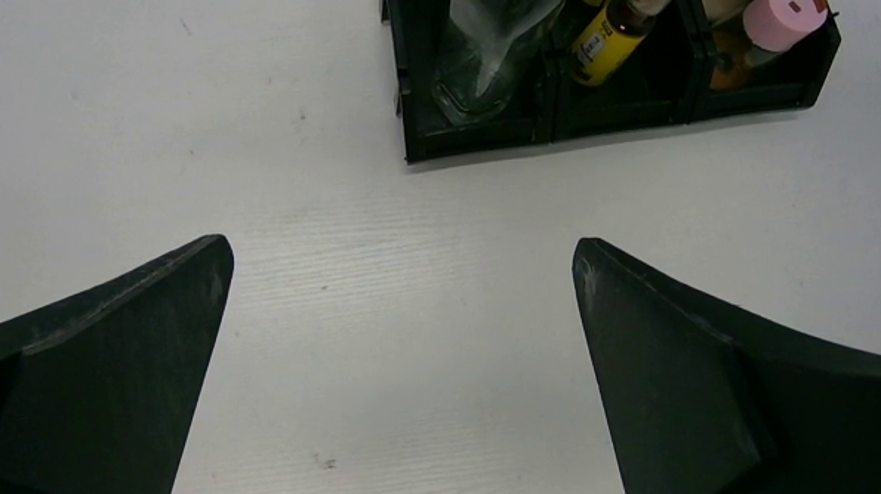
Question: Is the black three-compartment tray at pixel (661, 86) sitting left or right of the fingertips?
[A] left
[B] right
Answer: B

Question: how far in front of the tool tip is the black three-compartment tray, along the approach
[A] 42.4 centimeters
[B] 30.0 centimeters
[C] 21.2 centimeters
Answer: B

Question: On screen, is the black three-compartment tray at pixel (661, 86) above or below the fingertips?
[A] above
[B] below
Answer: A

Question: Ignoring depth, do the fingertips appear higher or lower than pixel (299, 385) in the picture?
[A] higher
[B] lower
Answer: A

